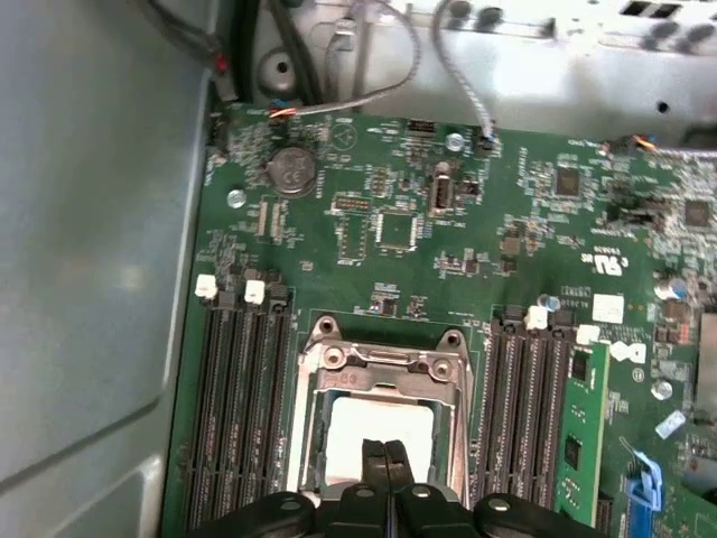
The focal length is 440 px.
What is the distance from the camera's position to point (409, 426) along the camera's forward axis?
0.599 ft

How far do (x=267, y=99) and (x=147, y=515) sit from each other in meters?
0.196

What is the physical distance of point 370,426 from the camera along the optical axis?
183 mm

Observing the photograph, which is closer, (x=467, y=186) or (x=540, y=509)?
(x=540, y=509)

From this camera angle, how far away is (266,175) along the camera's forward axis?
19.5 centimetres

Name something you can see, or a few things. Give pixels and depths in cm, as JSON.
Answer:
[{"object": "cpu cover", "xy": [381, 368], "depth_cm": 18.6}]

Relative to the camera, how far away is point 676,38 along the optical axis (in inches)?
8.30

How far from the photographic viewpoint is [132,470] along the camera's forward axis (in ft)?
0.548

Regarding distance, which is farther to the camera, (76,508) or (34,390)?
(76,508)

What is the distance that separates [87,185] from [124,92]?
35 millimetres

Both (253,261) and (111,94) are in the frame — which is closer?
(111,94)

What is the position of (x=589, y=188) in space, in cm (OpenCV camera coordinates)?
(10.2, -3.8, 19.5)

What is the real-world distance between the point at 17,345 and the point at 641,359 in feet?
0.730

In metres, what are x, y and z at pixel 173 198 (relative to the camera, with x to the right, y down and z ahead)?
(-0.075, -0.030, 0.177)

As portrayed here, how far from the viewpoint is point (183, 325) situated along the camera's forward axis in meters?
0.195

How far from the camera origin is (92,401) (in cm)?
13.7

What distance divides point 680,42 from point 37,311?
0.928ft

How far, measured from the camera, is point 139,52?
0.466 feet
